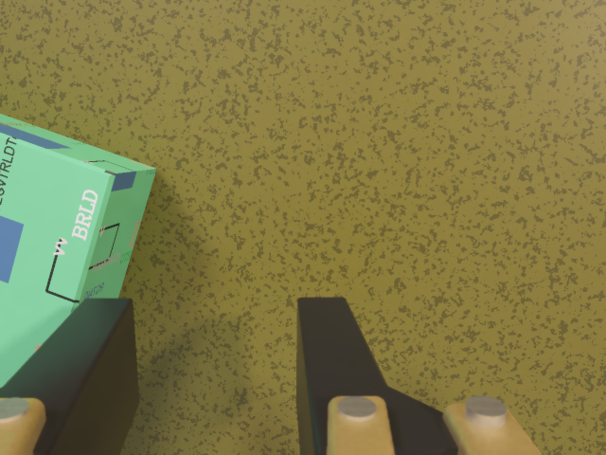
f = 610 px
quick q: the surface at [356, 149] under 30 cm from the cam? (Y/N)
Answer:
Y
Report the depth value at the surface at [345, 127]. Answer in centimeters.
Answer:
14 cm
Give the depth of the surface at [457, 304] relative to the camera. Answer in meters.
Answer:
0.14 m
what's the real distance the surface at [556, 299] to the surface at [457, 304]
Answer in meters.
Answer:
0.02 m
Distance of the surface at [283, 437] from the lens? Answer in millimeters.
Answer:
152 mm
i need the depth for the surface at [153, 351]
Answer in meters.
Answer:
0.15 m
